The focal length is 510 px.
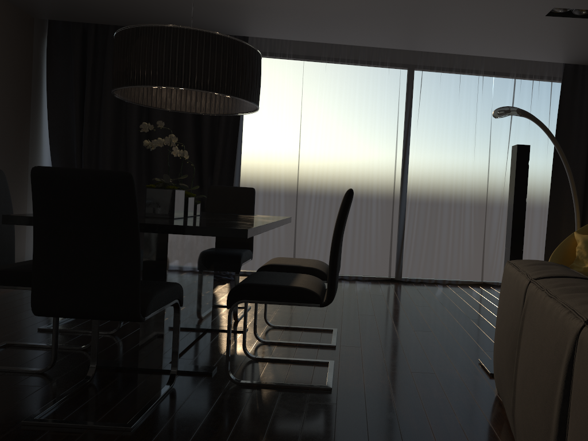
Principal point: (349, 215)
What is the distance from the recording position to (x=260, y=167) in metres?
5.58

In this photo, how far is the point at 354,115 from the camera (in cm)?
573

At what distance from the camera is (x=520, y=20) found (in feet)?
13.9

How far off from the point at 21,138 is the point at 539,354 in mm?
5110

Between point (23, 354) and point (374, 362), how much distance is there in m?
1.87

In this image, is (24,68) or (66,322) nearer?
(66,322)

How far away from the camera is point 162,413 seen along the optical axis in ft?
6.71

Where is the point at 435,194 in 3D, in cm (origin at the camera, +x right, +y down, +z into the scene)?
(99, -24, 581)

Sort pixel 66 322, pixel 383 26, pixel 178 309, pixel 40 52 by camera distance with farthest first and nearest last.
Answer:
pixel 40 52
pixel 383 26
pixel 66 322
pixel 178 309

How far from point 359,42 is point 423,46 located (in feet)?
2.12

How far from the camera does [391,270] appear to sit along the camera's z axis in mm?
5794

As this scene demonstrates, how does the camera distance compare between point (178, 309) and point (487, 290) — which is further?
point (487, 290)

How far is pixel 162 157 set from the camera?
209 inches

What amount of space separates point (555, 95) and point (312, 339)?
4.37 meters

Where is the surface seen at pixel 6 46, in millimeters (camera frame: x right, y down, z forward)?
(-3063, -1512, 4513)

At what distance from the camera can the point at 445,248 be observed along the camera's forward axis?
19.1ft

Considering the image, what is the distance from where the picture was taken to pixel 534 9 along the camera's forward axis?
3.99 metres

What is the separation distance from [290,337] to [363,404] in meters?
1.09

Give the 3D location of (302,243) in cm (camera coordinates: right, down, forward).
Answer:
(-52, 32, 567)

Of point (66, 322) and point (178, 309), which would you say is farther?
point (66, 322)

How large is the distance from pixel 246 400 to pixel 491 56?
173 inches

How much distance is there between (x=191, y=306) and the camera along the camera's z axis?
115 inches

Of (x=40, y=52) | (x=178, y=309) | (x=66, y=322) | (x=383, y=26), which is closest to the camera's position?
(x=178, y=309)
